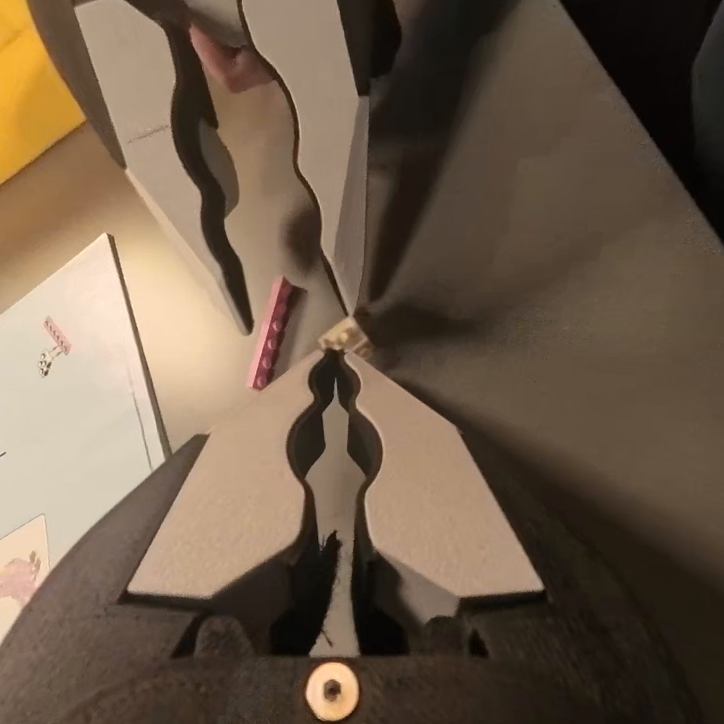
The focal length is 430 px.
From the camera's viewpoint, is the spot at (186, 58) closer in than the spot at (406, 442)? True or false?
false
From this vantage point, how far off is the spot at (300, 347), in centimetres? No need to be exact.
17 cm
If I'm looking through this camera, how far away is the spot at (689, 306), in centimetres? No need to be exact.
14 cm
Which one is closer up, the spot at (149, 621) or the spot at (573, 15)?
the spot at (149, 621)
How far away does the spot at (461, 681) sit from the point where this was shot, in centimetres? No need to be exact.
5 cm
